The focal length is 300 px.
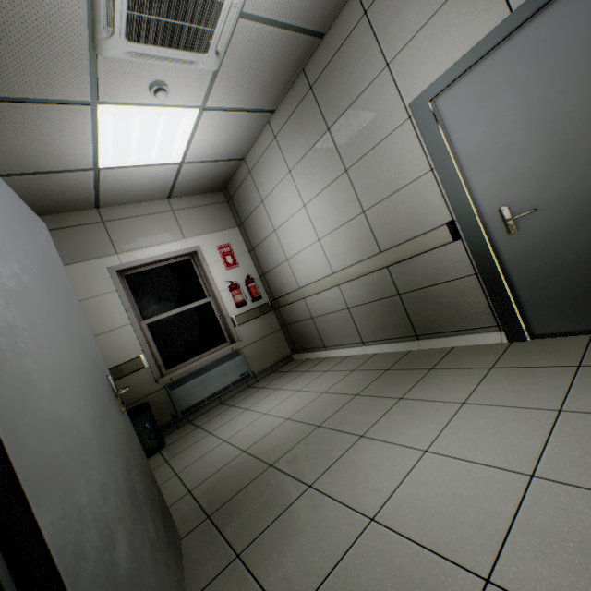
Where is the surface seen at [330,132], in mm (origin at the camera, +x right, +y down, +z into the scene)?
(377, -1772, 3213)

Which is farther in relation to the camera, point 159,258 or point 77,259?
point 159,258

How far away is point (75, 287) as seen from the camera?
12.6 feet

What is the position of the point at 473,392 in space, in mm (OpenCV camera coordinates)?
(1209, 663, 2010)

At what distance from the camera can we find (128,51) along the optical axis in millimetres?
2191

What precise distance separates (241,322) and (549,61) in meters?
4.39

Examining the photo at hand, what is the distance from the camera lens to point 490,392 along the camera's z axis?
1.93m

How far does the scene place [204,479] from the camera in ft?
7.84

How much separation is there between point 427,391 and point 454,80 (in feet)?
7.74

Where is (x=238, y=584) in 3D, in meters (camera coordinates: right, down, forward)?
(-0.25, 1.29, 1.32)

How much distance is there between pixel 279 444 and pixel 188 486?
2.61 ft

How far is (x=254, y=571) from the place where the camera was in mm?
1355

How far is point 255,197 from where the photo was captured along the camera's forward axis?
4.64 metres

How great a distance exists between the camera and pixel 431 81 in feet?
7.69

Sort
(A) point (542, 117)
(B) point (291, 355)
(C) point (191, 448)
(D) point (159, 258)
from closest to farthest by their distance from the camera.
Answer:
(A) point (542, 117) → (C) point (191, 448) → (D) point (159, 258) → (B) point (291, 355)

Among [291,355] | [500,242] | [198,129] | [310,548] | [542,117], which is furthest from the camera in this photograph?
[291,355]

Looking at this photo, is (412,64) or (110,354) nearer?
(412,64)

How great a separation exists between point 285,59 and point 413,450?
3.58 meters

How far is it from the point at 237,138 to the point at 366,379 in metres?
3.43

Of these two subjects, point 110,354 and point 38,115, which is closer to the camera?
point 38,115

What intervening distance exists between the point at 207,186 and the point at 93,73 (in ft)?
8.39

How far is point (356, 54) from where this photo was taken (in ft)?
8.91

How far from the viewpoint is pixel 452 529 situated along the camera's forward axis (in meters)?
1.16
